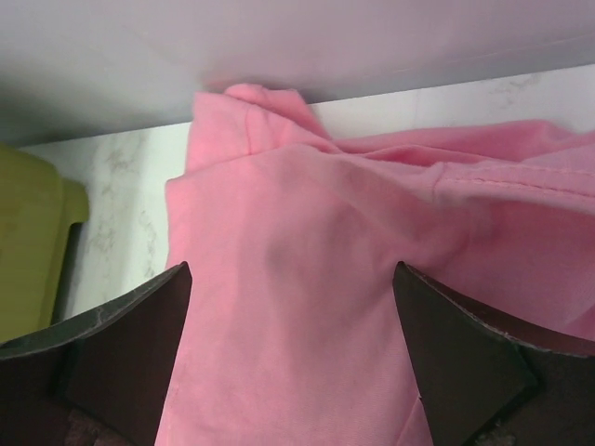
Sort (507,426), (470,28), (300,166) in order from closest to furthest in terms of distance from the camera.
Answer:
(507,426), (470,28), (300,166)

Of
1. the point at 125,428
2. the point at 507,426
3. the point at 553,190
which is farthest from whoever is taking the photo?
the point at 553,190

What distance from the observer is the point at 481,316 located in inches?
3.56

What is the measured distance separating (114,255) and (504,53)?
11.14 inches

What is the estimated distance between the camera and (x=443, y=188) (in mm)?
140

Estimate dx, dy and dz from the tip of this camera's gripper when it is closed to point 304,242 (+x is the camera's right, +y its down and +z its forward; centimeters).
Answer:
(0.6, -1.2, 3.3)

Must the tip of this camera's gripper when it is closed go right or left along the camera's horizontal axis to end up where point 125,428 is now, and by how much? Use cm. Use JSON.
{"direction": "left", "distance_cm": 4.2}

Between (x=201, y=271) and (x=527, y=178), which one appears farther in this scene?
(x=201, y=271)

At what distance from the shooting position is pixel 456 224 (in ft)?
0.466

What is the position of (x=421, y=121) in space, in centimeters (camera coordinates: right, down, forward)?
(5.8, -4.8, 16.8)

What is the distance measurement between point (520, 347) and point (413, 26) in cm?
13.0

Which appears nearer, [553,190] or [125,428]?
[125,428]

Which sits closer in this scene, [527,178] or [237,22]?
[527,178]

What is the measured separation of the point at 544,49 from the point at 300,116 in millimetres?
114

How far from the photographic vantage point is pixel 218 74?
21.3 centimetres

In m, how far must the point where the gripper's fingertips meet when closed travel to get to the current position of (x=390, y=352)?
0.053

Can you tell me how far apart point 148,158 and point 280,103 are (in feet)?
0.451

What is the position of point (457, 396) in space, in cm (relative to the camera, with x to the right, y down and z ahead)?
(4.2, 4.5, 9.3)

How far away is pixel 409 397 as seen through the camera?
0.469ft

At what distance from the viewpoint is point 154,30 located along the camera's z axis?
0.182 metres

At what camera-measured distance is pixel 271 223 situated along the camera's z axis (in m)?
0.195

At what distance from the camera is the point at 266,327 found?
0.189 meters

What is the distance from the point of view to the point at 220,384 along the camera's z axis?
0.197 metres

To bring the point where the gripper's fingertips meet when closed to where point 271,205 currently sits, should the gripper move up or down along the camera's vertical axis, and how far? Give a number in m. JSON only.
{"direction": "up", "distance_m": 0.031}

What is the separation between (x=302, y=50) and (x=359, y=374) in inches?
6.01

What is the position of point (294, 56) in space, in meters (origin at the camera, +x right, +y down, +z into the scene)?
(-0.001, -0.084, 0.181)

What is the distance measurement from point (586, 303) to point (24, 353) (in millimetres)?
151
